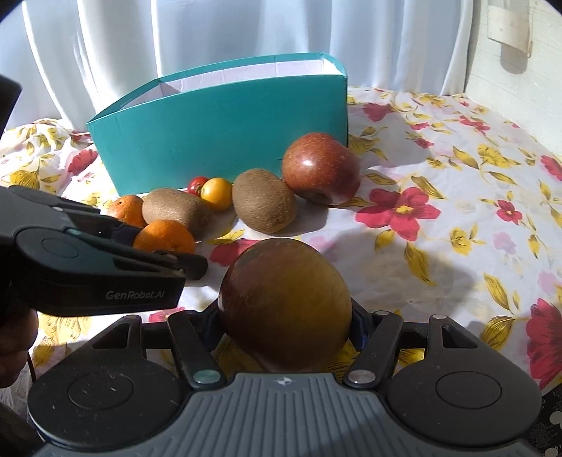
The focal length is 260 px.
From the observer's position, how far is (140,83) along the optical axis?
0.41 metres

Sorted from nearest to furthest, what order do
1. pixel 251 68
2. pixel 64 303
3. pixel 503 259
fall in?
1. pixel 64 303
2. pixel 503 259
3. pixel 251 68

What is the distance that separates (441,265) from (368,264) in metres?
0.06

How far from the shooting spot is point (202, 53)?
1.312 ft

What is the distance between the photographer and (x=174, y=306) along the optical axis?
0.408ft

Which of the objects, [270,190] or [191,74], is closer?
[270,190]

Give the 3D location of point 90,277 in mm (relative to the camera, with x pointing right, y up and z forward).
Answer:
(-71, -15, 76)

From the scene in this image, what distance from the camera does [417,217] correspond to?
0.704 feet

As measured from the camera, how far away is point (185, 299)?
6.95 inches

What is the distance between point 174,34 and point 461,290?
1.865 ft

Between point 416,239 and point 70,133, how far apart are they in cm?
70.5

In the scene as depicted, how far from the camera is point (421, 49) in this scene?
421 mm

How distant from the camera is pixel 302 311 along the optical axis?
0.09 meters

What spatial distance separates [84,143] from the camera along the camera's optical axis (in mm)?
463

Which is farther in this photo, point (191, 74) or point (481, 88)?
point (481, 88)

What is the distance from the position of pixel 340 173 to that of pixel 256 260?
0.12 meters

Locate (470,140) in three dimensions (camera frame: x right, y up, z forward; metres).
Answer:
(0.300, 0.156, 0.323)

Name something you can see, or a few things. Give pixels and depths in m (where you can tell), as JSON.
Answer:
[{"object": "floral cloth", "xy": [456, 196], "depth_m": 0.231}, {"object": "dark red apple", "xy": [285, 306], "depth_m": 0.091}, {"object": "pale wall", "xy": [519, 77]}]
